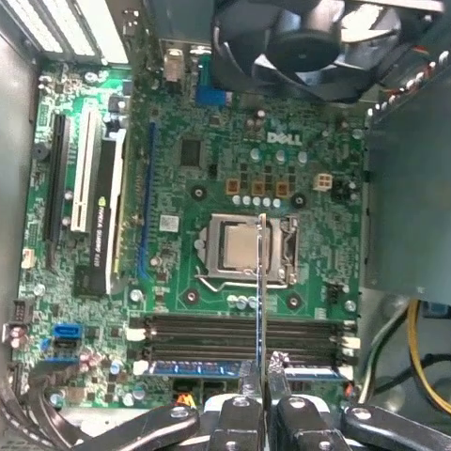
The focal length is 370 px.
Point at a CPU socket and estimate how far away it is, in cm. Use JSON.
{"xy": [225, 246], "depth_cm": 27.0}
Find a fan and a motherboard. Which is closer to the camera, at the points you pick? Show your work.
Fan: at (316, 51), depth ≈ 18.3 cm
Motherboard: at (159, 166), depth ≈ 27.4 cm
Comparison: 18.3 < 27.4
Answer: fan
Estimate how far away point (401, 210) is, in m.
0.246
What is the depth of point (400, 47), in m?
0.179
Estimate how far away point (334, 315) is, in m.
0.280
